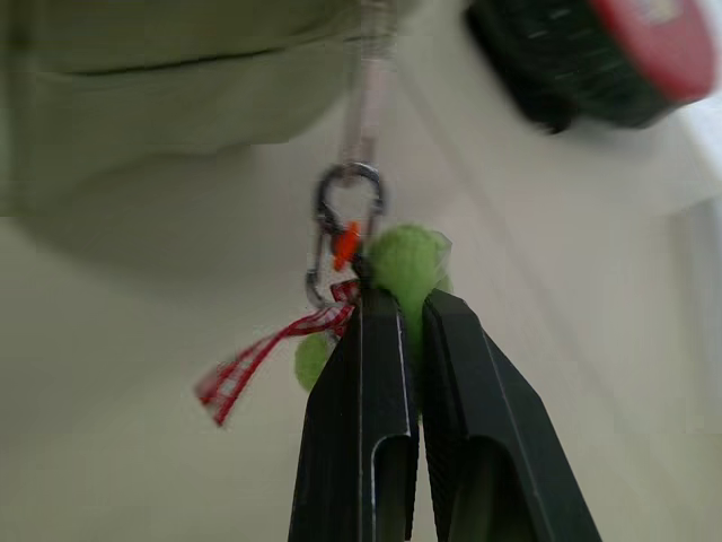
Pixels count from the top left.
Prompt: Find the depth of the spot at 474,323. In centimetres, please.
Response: Its depth is about 7.6 cm.

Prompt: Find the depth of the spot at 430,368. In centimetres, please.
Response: Its depth is about 7.4 cm.

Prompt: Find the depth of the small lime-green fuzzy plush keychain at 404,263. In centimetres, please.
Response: Its depth is about 8.9 cm.

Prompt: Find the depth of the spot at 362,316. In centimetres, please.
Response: Its depth is about 7.7 cm.

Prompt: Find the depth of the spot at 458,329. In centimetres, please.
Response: Its depth is about 7.5 cm.

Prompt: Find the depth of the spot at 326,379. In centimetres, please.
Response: Its depth is about 6.7 cm.

